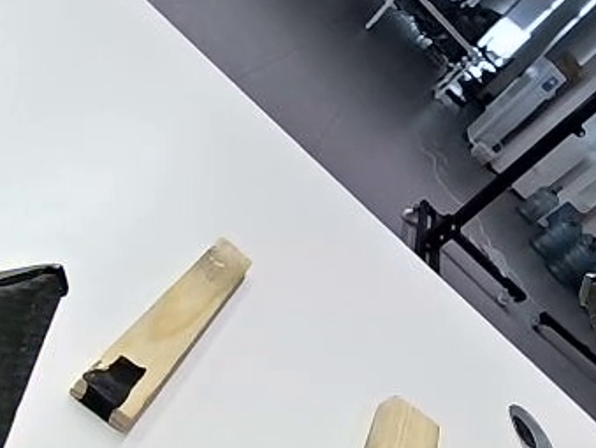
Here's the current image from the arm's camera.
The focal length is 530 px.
In this image, the depth of the point at <141, 36> is roughly 449 millimeters.
Of the point at <285, 318> and the point at <115, 317>, the one with the larger depth is the point at <285, 318>.
Of the point at <57, 297> and the point at <254, 308>, the one with the larger depth is the point at <254, 308>.
Depth-wise, of the point at <108, 301> and the point at <276, 197>, the nearer is the point at <108, 301>.
Measured point to point, the point at <141, 36> and the point at <276, 197> are 174 millimeters apart.
